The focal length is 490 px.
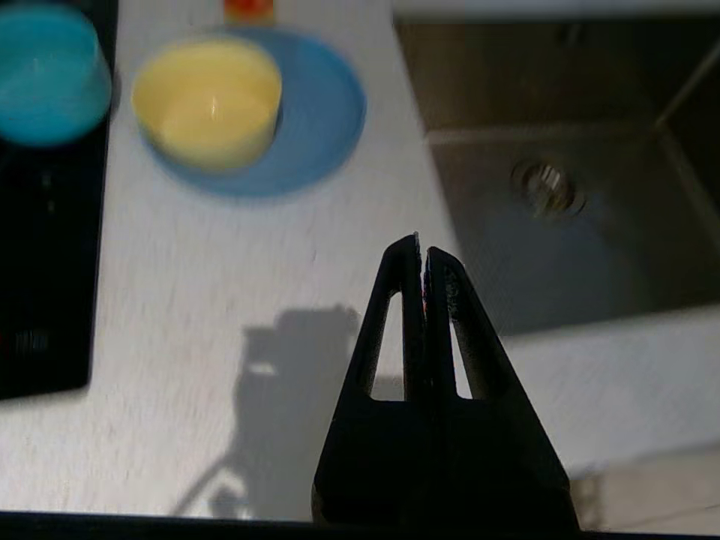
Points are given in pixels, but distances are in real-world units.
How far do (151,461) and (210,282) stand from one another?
13.2 centimetres

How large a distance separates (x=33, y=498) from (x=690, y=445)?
0.45m

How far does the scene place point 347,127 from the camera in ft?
1.45

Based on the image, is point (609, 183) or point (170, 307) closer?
point (170, 307)

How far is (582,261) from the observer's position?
66.3cm

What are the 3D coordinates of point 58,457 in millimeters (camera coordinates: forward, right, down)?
(313, -194, 121)

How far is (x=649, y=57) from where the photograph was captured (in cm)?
66.9

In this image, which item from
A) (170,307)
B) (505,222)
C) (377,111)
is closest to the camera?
(170,307)

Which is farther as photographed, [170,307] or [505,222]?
[505,222]

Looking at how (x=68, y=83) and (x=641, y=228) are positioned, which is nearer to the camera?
(x=68, y=83)

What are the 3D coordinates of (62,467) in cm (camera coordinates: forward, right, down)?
(31.0, -19.0, 12.7)

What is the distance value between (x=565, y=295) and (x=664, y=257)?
17.1 cm

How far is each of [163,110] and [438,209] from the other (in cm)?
25.3

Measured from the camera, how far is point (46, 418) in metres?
0.32

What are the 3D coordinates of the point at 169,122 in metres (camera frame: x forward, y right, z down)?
(0.424, -0.165, -0.128)

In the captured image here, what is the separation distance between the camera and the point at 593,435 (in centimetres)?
34.2

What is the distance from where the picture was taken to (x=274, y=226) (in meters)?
0.40

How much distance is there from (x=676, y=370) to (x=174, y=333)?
15.02 inches

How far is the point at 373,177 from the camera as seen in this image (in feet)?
1.43

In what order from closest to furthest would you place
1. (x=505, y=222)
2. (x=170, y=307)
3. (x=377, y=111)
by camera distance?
(x=170, y=307) < (x=377, y=111) < (x=505, y=222)

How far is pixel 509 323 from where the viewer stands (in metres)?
0.61

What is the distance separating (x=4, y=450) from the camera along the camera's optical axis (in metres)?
0.31

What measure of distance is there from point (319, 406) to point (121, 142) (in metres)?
0.29
